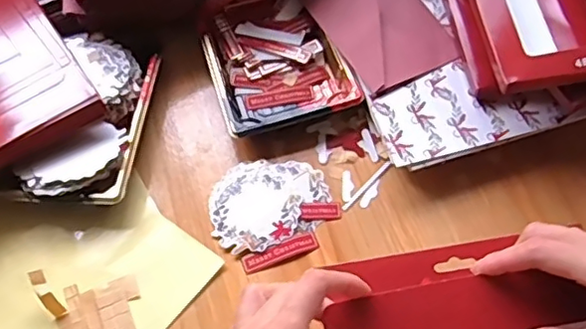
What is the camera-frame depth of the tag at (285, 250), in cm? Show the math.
Edge pixels: (243, 268), (316, 238)
True span across the view ≈ 6.0 cm
Span in the image = √((316 - 243)² + (268 - 238)²) = 79 px
Focal length ≈ 580 px
Distance from the camera = focal length × true span / span in the image = 580 × 6.0 / 79 = 44.1 cm
